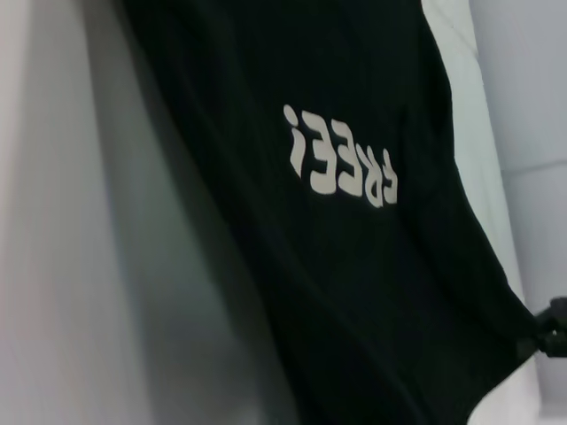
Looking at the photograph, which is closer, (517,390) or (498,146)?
(517,390)

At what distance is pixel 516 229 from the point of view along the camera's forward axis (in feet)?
2.83

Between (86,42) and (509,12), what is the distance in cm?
83.3

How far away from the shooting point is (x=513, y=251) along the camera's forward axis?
0.84 m

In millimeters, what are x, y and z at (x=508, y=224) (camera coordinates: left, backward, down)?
(-360, -847, 14)

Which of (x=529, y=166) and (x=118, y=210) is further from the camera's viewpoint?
(x=529, y=166)

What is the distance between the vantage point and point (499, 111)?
0.87 m

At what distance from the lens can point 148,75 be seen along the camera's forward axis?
22.4cm

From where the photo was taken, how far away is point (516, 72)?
859mm

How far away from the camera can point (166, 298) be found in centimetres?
21.1

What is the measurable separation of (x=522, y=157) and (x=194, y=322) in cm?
77.5

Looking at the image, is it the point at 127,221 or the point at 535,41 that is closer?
the point at 127,221

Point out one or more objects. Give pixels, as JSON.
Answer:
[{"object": "shirt", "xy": [354, 266]}]

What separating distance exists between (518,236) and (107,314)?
80.7 centimetres

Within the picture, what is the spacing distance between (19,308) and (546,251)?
84.2 cm

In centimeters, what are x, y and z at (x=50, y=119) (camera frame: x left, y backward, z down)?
(7.6, -18.3, -3.2)

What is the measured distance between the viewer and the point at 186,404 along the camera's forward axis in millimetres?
209

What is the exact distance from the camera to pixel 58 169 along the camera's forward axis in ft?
0.59
